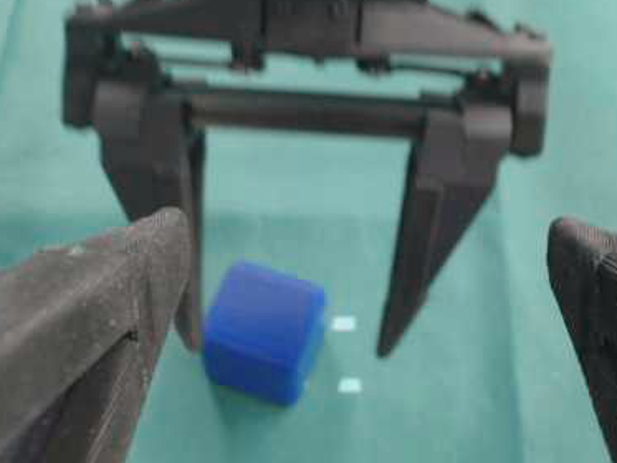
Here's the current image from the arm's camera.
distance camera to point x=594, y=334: 14.4 cm
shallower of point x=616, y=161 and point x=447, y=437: Point x=447, y=437
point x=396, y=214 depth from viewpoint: 47.7 cm
